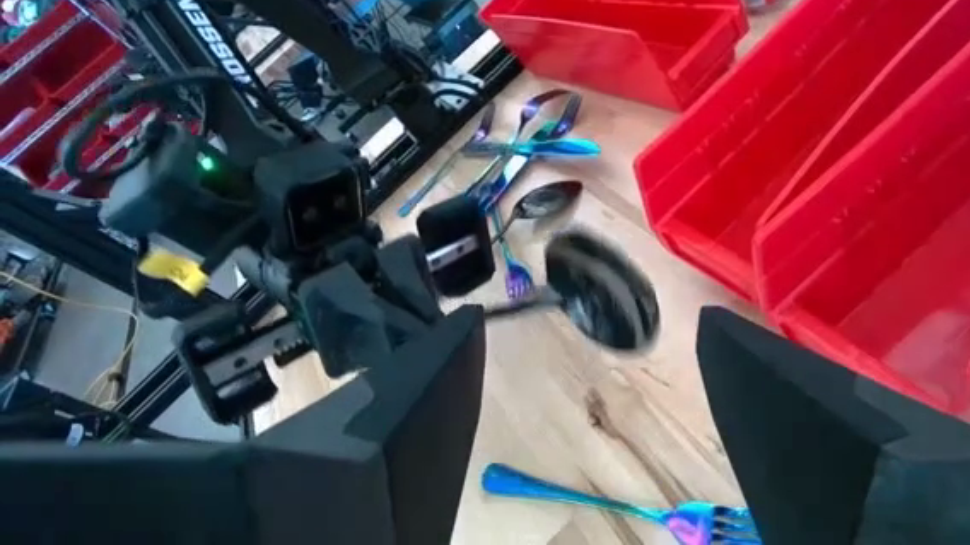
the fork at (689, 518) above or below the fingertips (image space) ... below
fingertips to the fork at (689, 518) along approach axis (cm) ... 13.4
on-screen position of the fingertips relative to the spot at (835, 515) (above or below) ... above
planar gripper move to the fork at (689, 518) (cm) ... right 6.8, then down 19.7
